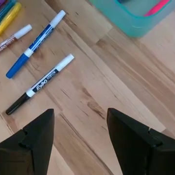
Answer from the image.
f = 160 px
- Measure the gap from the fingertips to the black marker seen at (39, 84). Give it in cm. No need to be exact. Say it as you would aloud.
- Fourteen centimetres
